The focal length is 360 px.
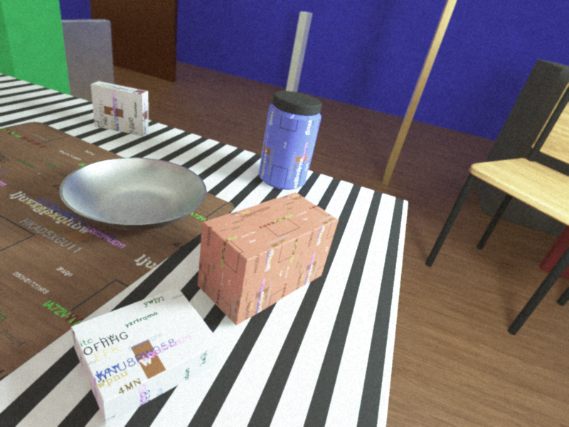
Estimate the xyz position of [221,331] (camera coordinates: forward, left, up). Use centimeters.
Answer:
(32.4, 5.6, -10.5)

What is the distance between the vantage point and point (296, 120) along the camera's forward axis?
0.51 m

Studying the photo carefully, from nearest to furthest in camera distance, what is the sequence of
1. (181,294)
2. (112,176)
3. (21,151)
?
(181,294), (112,176), (21,151)

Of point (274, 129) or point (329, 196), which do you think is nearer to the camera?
point (274, 129)

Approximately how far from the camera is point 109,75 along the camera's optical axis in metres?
2.33

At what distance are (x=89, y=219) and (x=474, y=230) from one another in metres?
1.93

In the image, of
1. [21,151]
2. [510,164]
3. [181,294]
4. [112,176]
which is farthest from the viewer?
[510,164]

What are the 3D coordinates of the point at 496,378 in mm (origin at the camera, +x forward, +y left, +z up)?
(1099, -641, -500)

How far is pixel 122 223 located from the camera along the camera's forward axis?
0.37 m

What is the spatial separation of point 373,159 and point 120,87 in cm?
208.9

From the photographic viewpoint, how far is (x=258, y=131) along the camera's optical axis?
2.56 meters

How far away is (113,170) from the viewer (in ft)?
1.59

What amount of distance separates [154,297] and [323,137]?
2.50 metres

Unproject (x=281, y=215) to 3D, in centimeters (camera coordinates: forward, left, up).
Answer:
(35.7, 0.3, -0.2)

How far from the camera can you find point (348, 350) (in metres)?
0.33

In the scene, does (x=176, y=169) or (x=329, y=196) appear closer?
(x=176, y=169)

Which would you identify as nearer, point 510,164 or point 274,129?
point 274,129

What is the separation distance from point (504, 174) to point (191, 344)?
4.409 feet

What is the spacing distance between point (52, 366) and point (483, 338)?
1320 mm

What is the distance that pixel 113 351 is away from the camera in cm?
25.9

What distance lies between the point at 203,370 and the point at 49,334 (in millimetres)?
126

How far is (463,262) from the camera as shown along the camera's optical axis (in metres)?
1.61

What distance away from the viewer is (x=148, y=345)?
0.882 ft
